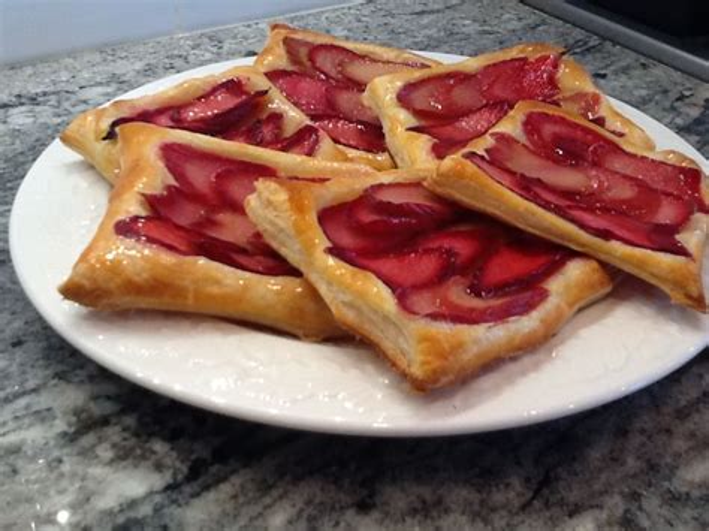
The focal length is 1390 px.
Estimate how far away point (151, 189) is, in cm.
45.3
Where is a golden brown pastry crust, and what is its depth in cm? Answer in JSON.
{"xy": [380, 305], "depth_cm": 40.3}
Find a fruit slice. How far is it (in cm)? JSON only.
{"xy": [467, 304], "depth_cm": 41.6}
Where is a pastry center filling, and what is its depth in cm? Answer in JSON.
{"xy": [442, 255], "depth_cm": 42.7}
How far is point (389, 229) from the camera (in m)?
0.438
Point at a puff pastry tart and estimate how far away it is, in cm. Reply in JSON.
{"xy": [424, 272], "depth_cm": 42.2}
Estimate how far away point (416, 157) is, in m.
0.496
